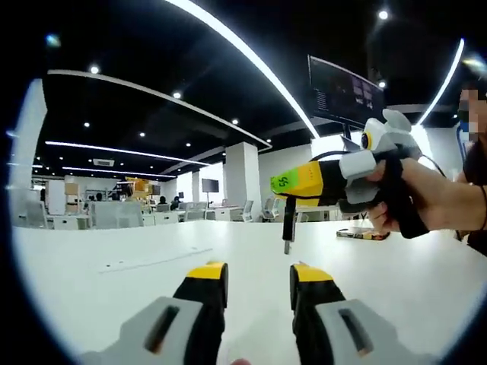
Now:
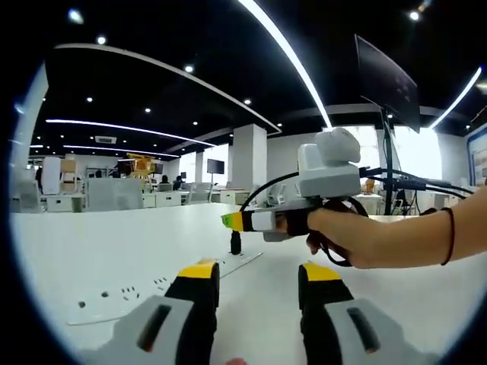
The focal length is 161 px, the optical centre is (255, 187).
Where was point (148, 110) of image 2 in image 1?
[142, 134]
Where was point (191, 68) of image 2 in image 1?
[179, 94]
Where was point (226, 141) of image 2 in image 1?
[219, 160]
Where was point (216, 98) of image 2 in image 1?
[205, 120]
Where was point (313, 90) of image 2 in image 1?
[295, 105]
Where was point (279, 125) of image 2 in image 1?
[268, 141]
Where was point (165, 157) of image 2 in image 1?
[162, 178]
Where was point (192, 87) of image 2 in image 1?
[182, 111]
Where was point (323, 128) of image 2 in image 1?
[311, 139]
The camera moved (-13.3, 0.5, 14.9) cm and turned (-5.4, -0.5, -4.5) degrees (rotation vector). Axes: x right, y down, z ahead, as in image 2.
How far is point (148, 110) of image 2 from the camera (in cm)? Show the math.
In image 1: (142, 134)
Lens distortion: too large to triangulate
Depth ≈ 311.0 cm
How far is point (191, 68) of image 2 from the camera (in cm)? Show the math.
In image 1: (179, 94)
Lens distortion: too large to triangulate
Depth ≈ 175.3 cm
